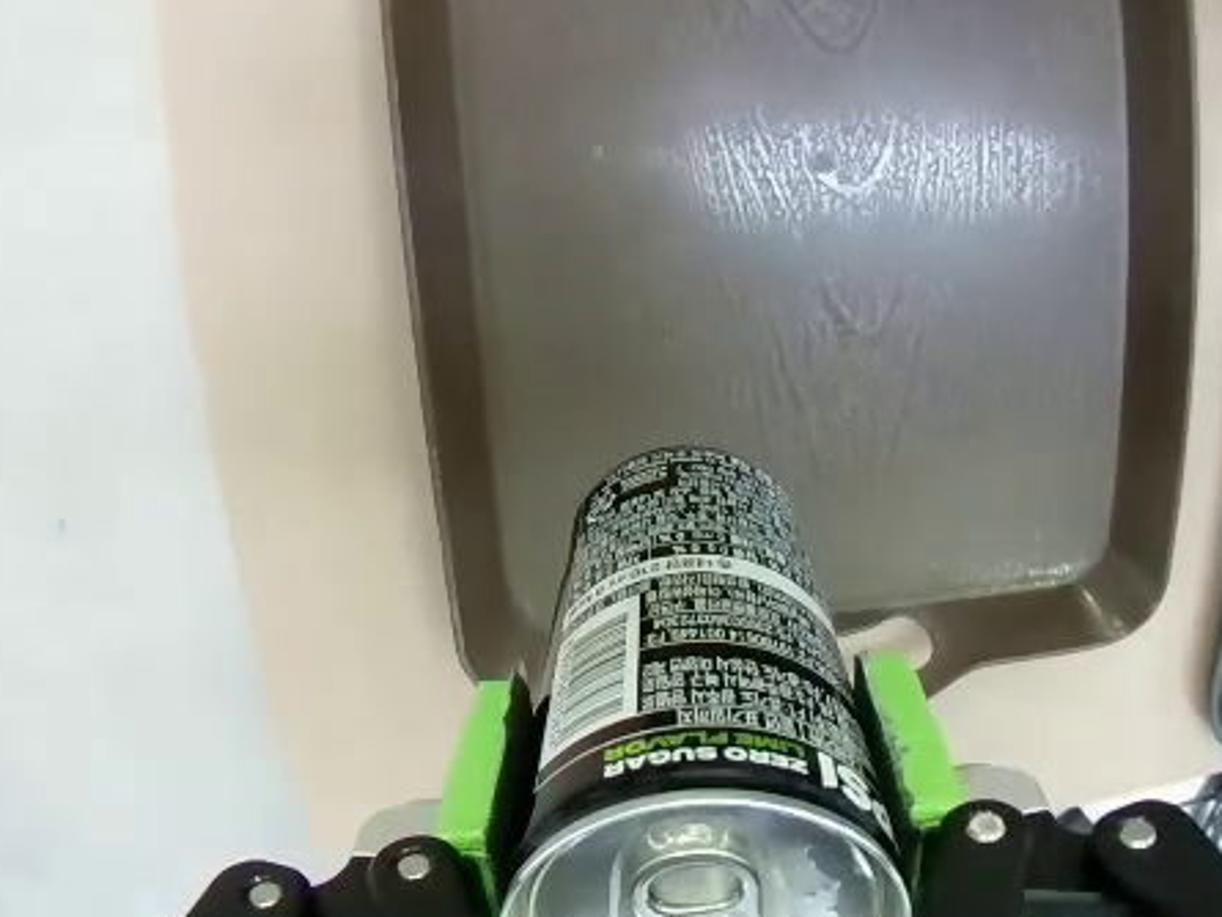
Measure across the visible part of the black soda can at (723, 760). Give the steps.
True size ≈ 4.5 cm
Edges: (542, 727), (893, 792)
Apparent size = sqrt((893 - 542)^2 + (792 - 727)^2) = 357 px
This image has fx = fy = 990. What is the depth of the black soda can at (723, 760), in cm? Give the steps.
Distance from the camera = focal length * true size / apparent size = 990 * 4.5 / 357 = 12.5 cm
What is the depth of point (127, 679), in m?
0.397
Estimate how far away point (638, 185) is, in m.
0.335
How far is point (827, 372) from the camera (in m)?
0.360
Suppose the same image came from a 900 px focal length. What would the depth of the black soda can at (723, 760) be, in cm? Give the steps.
Distance from the camera = focal length * true size / apparent size = 900 * 4.5 / 357 = 11.3 cm
